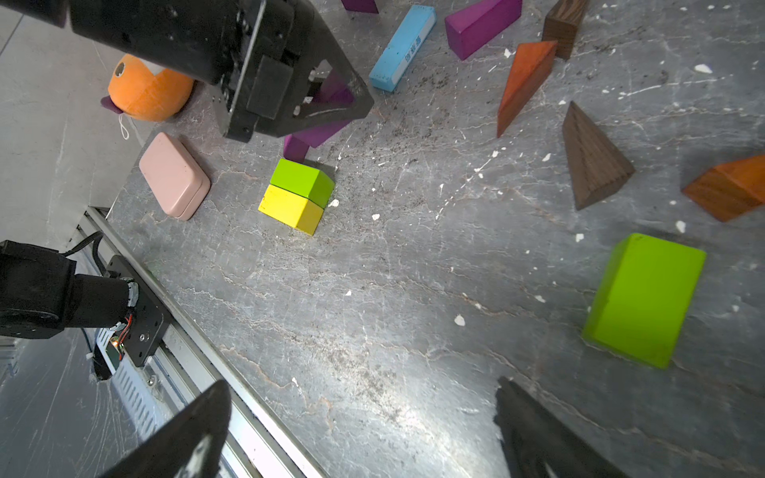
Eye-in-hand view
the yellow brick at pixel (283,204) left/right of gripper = left
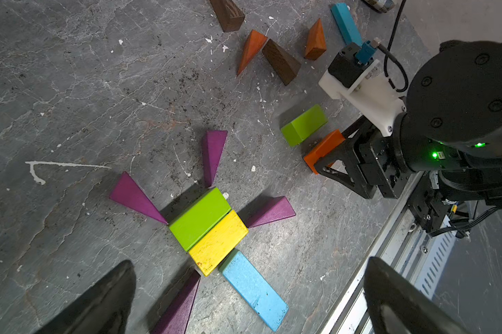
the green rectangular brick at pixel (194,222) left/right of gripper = left
